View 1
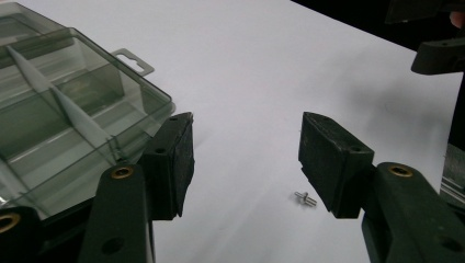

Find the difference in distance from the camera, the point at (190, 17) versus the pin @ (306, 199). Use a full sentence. The range offset of the point at (190, 17) beyond the pin @ (306, 199) is 15.5 cm.
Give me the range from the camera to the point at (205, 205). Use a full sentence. The depth of the point at (205, 205) is 16.3 cm.
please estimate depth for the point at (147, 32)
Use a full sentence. From the lens, the point at (147, 32) is about 29.2 cm away.
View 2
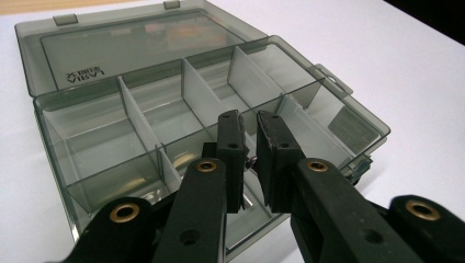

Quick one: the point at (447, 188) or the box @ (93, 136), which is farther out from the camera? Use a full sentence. From the camera's viewpoint, the farther of the box @ (93, 136) and the point at (447, 188) is the point at (447, 188).
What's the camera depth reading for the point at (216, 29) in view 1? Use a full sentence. The point at (216, 29) in view 1 sits 32.3 cm from the camera.
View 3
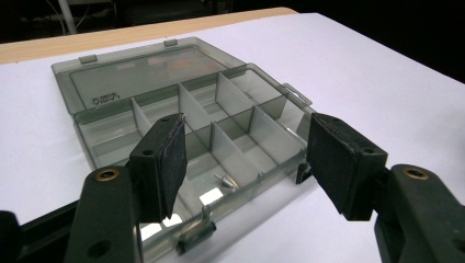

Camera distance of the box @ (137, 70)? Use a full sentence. From where the picture was taken, the box @ (137, 70) is about 30.7 cm away.
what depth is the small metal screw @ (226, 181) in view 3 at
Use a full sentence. Measured from the camera, the small metal screw @ (226, 181) in view 3 is 21.3 cm away.
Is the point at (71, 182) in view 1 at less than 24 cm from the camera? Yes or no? Yes
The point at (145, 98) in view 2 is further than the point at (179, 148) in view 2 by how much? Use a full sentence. The distance from the camera to the point at (145, 98) in view 2 minus the distance to the point at (179, 148) in view 2 comes out to 5.5 cm.
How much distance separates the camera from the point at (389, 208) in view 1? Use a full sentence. The camera depth at the point at (389, 208) in view 1 is 6.2 cm.
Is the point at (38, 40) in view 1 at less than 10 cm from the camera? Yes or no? No
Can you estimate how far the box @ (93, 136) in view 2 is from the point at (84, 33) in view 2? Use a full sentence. From the point at (84, 33) in view 2 to the box @ (93, 136) in view 2 it is 12.9 cm.
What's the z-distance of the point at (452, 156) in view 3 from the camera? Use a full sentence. The point at (452, 156) in view 3 is at a depth of 28.2 cm.
